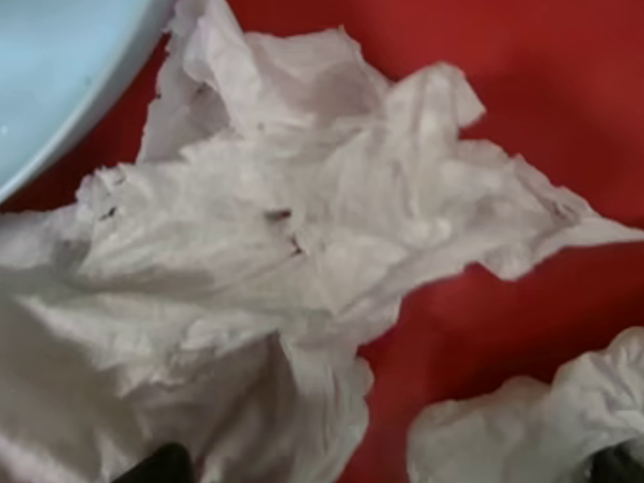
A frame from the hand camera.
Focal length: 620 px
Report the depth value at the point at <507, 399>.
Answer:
0.090 m
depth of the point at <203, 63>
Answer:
0.087 m
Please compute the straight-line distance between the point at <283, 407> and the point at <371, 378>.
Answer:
0.015 m
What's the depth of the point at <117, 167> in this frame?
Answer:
0.091 m
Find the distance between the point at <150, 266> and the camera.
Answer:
0.092 m
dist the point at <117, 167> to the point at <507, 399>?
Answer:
0.066 m
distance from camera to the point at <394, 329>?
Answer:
0.100 m
